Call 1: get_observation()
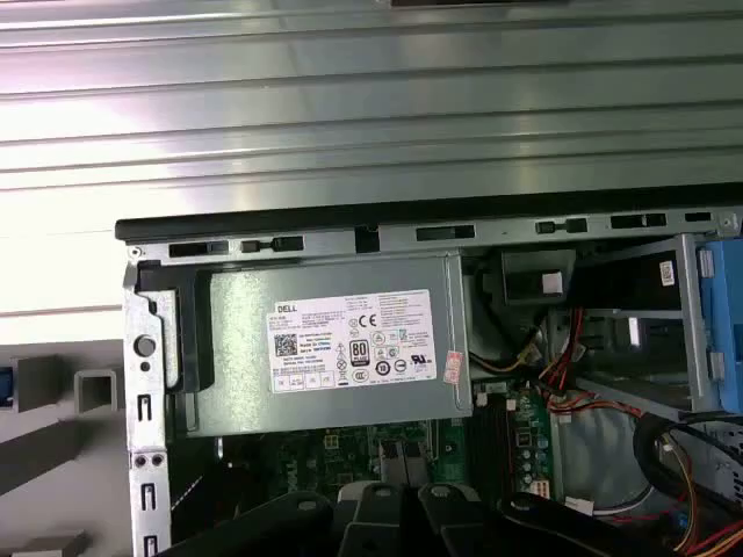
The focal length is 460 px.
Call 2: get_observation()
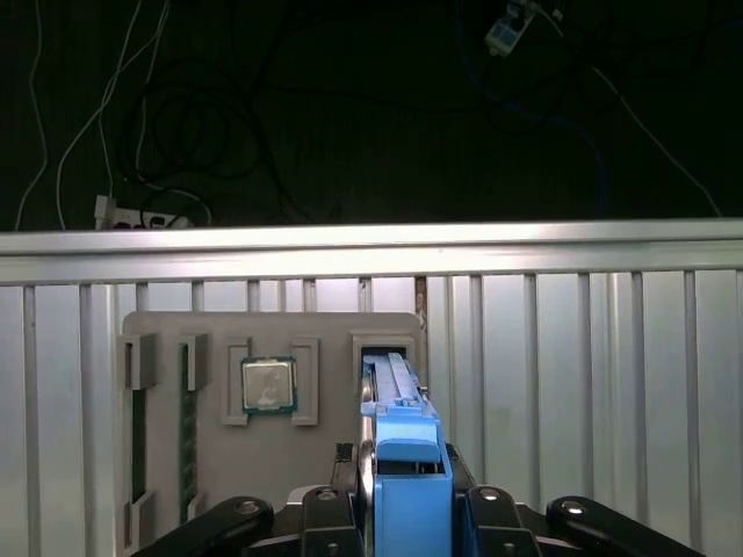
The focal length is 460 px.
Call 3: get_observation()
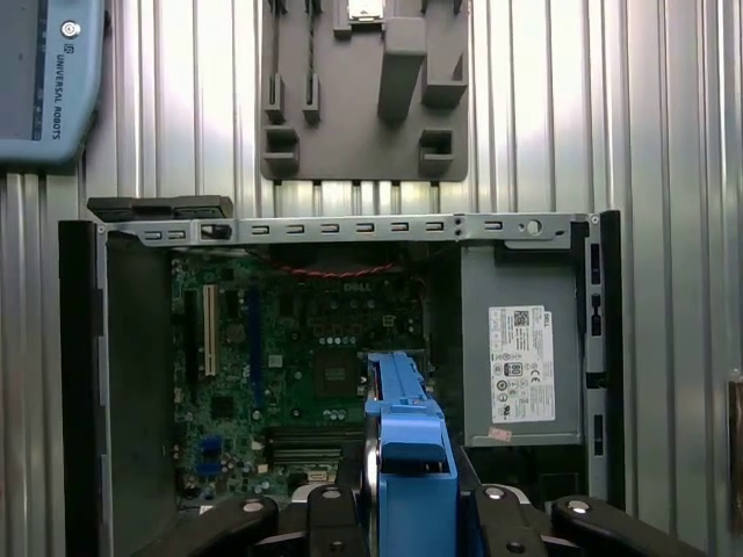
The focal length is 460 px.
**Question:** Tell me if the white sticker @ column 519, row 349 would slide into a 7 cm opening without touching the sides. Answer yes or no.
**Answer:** Yes.

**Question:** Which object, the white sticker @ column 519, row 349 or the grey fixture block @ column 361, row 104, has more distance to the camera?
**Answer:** grey fixture block

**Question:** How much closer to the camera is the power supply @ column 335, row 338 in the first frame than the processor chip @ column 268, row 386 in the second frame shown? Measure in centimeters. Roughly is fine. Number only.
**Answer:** 9

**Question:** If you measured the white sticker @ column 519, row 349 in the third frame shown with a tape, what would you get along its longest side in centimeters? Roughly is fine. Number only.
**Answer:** 8

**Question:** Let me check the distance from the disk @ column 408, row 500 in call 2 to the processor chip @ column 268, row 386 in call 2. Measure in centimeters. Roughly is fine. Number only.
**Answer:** 20

